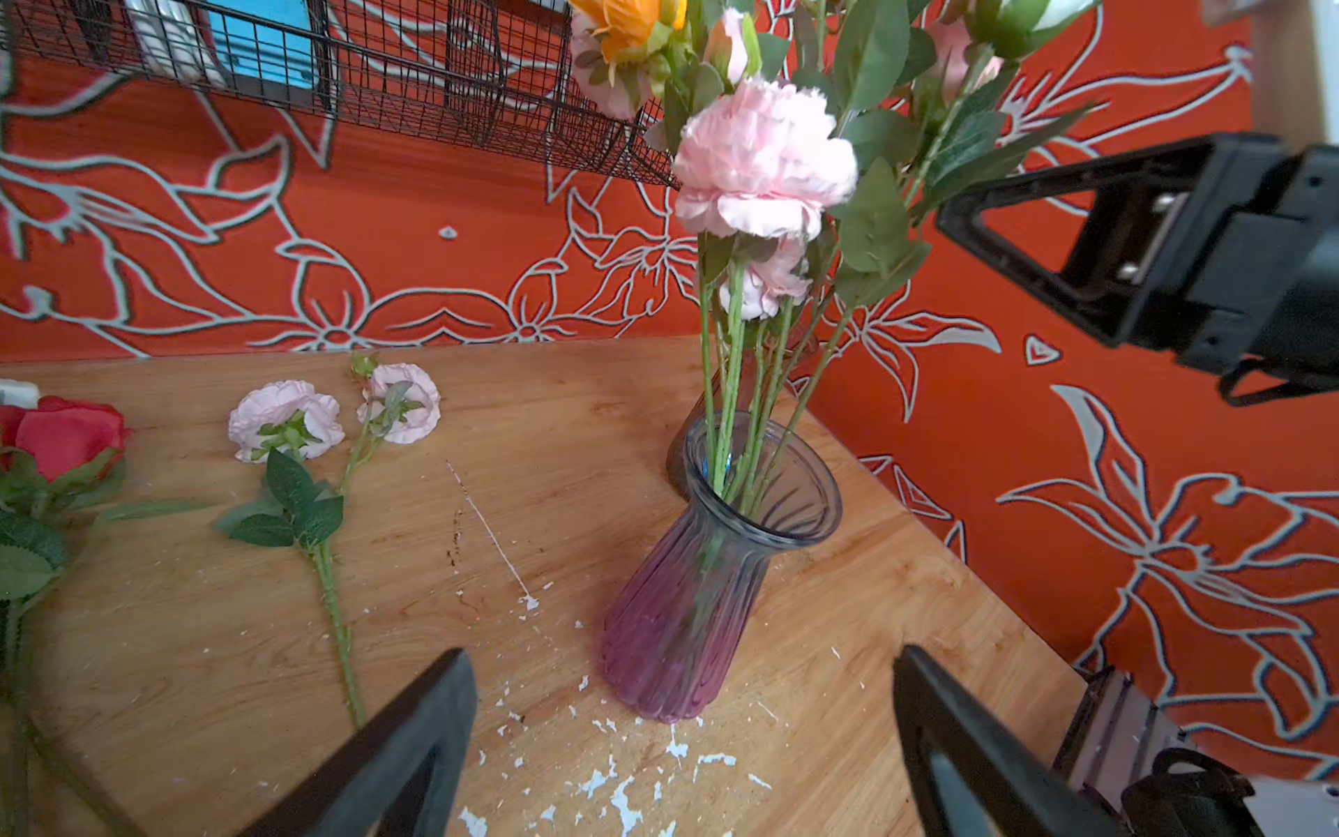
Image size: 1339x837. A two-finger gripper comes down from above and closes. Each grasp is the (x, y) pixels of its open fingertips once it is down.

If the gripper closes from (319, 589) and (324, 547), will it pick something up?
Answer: No

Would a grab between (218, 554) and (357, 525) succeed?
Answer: Yes

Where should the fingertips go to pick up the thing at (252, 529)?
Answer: [[292, 573], [349, 561]]

